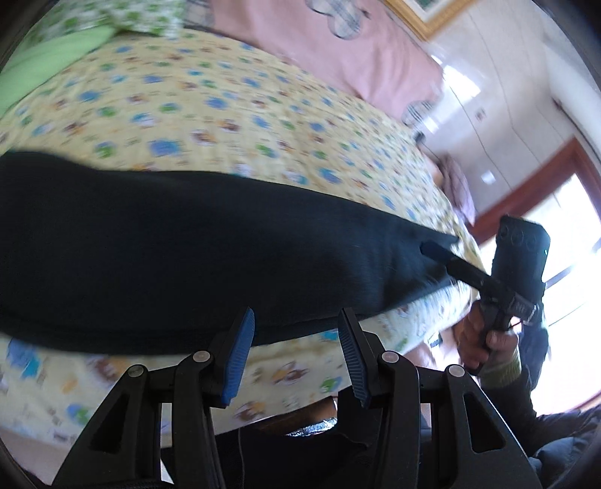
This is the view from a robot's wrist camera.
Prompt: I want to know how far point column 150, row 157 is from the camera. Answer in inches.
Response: 8.2in

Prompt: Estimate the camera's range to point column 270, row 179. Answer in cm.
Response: 29.8cm

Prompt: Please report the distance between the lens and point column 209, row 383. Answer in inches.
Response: 2.6in

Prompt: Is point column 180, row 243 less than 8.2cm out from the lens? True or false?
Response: False

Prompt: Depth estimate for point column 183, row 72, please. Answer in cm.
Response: 28.7cm

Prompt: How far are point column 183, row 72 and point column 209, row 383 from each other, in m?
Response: 0.462m

